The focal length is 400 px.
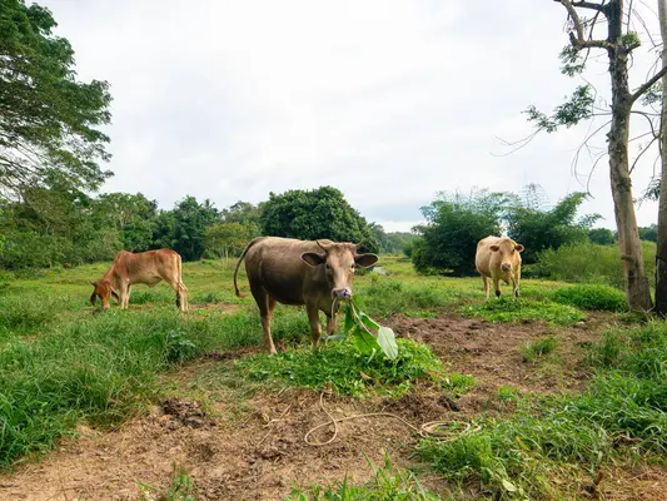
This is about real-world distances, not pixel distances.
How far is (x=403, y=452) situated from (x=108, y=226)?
630 inches

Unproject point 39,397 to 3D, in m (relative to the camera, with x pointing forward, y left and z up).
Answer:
(3.23, 2.40, -1.20)

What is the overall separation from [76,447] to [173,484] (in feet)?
3.26

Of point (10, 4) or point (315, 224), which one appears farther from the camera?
point (315, 224)

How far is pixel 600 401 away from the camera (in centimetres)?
322

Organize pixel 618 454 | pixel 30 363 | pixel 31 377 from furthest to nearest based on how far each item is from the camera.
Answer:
1. pixel 30 363
2. pixel 31 377
3. pixel 618 454

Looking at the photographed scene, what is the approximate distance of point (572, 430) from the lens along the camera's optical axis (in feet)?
9.24

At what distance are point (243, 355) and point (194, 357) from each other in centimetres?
63

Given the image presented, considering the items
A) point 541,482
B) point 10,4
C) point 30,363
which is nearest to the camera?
point 541,482

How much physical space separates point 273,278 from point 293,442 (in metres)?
2.95

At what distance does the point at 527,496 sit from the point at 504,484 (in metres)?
0.12

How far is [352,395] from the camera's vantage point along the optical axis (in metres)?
3.76

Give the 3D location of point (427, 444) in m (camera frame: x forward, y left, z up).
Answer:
(2.82, -0.65, -1.35)

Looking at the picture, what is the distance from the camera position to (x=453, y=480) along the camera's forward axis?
2.45m

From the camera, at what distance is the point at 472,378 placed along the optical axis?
13.8 ft

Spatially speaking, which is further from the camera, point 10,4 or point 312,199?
point 312,199

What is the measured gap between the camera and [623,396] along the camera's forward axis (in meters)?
3.31

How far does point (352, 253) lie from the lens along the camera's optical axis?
4.98 metres

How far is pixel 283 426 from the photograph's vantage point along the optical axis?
326cm

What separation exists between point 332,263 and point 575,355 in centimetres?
329

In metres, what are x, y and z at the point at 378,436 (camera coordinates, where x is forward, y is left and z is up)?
(3.10, -0.34, -1.43)

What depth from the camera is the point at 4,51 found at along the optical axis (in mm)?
9906

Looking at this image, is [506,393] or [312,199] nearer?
[506,393]
